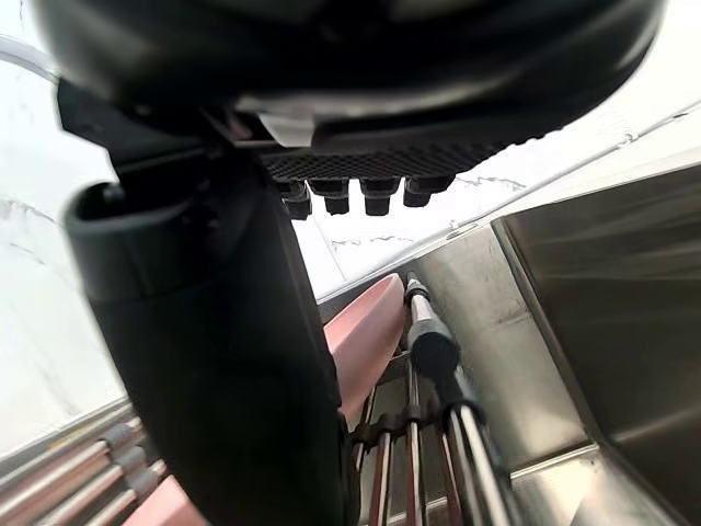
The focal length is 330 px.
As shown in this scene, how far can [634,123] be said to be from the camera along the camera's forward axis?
0.375 meters

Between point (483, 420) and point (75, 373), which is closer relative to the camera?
point (483, 420)

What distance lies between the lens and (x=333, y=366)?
82 mm

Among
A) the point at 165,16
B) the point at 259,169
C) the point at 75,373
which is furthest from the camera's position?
the point at 75,373

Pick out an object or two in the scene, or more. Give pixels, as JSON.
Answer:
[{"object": "plate", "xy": [363, 332]}]

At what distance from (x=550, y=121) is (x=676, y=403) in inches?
9.21

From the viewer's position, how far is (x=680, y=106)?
0.366 meters

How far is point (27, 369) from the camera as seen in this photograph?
515 millimetres

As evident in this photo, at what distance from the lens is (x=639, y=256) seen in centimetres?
17.6

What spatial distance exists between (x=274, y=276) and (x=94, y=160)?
0.568m

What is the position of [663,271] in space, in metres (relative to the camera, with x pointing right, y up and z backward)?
(0.159, -0.002, -0.171)

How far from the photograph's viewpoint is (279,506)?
70 millimetres

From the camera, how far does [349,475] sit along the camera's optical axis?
0.083 m

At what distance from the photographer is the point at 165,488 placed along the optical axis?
0.278 feet

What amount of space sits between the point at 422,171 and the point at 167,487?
103 millimetres

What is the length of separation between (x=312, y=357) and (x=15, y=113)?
69.9cm

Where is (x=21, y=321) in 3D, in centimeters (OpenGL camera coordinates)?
(-52.5, -8.4, -51.1)

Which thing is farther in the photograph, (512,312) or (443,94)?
(512,312)
